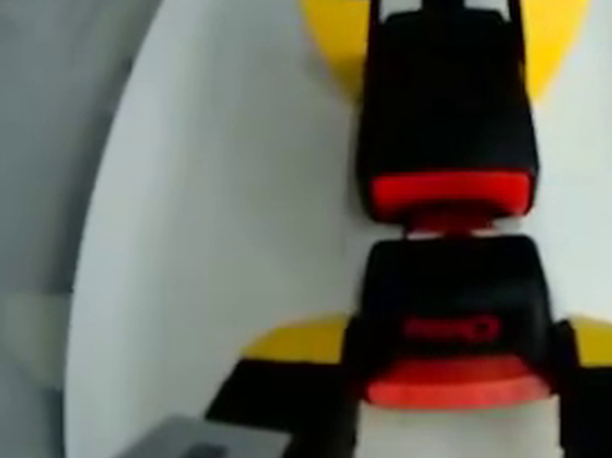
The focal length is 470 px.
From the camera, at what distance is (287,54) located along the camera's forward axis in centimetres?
18.7

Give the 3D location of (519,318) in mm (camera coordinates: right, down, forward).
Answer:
(50, 24, 106)

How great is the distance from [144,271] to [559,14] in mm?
167

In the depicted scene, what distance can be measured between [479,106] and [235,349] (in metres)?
0.107

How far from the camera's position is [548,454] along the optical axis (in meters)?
0.111

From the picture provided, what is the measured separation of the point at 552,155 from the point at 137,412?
170 millimetres

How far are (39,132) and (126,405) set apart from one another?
0.416 ft

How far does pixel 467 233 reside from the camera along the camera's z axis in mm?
128

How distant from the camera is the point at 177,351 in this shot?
158mm

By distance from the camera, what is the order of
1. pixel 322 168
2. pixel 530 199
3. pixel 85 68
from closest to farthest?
1. pixel 530 199
2. pixel 322 168
3. pixel 85 68

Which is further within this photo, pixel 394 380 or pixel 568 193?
pixel 568 193

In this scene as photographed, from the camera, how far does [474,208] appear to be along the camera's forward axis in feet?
0.415

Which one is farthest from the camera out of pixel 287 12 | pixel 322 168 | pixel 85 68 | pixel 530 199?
pixel 85 68

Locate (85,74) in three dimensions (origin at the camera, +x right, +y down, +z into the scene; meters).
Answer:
(-0.120, -0.071, 0.222)

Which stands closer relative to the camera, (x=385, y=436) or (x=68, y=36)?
(x=385, y=436)

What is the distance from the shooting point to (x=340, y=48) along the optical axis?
141mm

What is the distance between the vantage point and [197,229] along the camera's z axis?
6.75 inches

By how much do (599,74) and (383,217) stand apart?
0.317ft

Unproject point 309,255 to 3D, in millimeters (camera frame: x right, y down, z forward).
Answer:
(1, 9, 154)

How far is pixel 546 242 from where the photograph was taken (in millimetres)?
129

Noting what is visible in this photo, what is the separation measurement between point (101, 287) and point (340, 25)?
134 mm

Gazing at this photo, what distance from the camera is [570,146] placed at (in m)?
0.136
